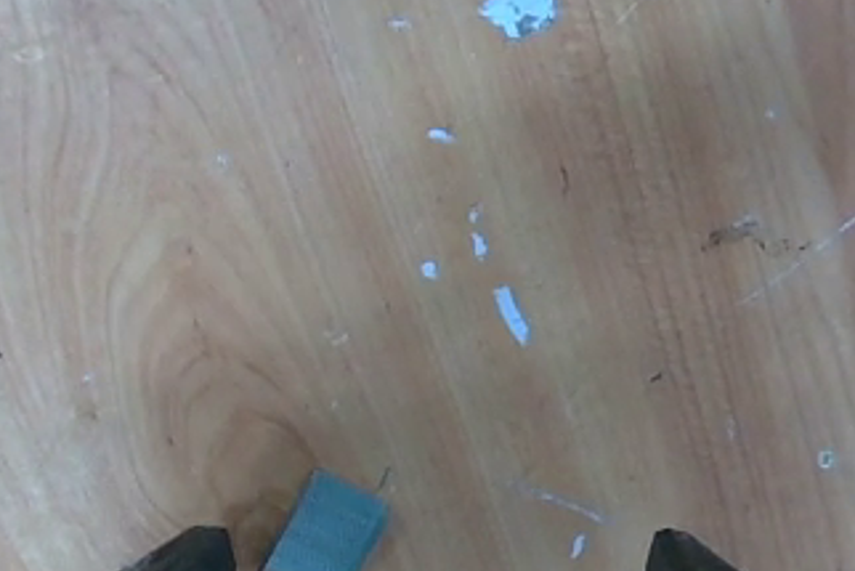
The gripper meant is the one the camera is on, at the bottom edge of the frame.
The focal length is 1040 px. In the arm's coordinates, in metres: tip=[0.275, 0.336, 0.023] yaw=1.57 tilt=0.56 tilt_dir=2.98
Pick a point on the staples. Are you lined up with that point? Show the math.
Staples: at (325, 537)
Spot straight below the gripper: (432, 531)
Error right in the picture ≈ -0.016 m
Error up in the picture ≈ 0.000 m
Picture right, in the arm's axes = (cos(yaw), sin(yaw)) = (cos(1.57), sin(1.57)) = (0.001, 1.000)
Picture up, in the arm's axes = (-sin(yaw), cos(yaw)) = (-1.000, 0.001)
Move = error right × picture right + error up × picture up = -0.016 × (0.001, 1.000) + 0.000 × (-1.000, 0.001) = (0.000, -0.016) m
Target = tip + move = (0.275, 0.336) + (0.000, -0.016) = (0.275, 0.320) m
Length of the move = √(0.000² + (-0.016)²) = 0.016 m
Lined up (within 0.02 m)? 0.016 < 0.02, so yes
